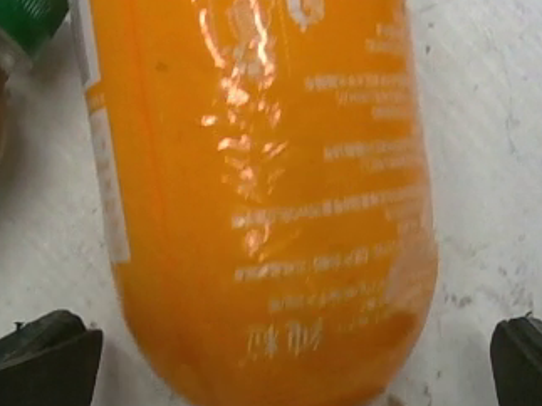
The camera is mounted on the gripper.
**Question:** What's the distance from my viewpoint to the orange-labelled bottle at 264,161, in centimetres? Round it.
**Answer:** 11 centimetres.

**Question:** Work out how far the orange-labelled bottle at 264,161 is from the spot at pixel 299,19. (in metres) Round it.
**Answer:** 0.02 metres.

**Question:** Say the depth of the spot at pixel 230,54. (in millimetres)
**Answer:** 113 millimetres.

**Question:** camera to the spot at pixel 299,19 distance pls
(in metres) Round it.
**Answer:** 0.11 metres.

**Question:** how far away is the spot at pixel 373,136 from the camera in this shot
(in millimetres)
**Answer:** 119 millimetres.

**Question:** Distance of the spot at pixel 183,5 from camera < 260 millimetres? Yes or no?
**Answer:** Yes.

